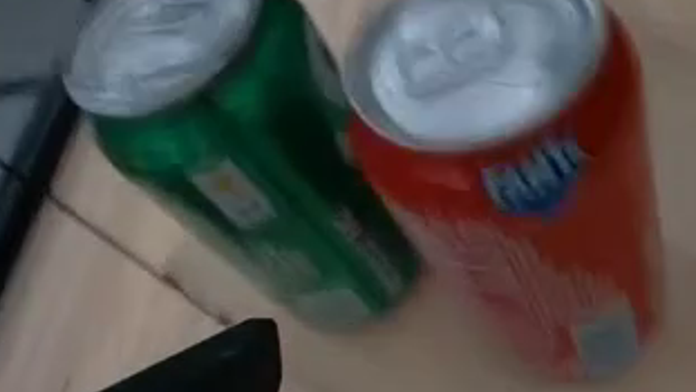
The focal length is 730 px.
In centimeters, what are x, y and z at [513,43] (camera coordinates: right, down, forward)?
(3.3, -3.0, 14.2)

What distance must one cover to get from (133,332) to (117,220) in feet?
0.249

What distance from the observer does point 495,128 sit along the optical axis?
131mm

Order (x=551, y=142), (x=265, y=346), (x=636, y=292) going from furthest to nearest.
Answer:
(x=636, y=292), (x=551, y=142), (x=265, y=346)

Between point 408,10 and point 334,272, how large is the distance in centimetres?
9.1

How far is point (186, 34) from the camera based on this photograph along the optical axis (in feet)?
0.592

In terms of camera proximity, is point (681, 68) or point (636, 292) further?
point (681, 68)

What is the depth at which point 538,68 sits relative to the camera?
0.136m

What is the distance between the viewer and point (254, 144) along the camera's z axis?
0.182 m

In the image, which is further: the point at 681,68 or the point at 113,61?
the point at 681,68

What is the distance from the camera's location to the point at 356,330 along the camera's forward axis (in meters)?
0.262

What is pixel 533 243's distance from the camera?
15.1 centimetres

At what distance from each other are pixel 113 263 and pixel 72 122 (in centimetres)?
11.9

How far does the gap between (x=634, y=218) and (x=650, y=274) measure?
33 millimetres

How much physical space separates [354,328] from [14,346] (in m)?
0.223

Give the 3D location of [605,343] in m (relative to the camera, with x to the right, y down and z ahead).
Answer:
(0.073, 0.042, 0.196)

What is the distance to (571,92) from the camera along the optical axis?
0.432 feet

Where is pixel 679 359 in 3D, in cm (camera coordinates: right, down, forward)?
(10.2, 5.1, 20.9)

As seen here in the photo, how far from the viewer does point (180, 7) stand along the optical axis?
0.186 m

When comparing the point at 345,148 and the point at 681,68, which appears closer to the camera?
the point at 345,148

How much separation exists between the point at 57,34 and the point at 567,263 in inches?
89.64

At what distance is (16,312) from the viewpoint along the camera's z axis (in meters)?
0.415

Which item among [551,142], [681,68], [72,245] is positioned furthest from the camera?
[72,245]
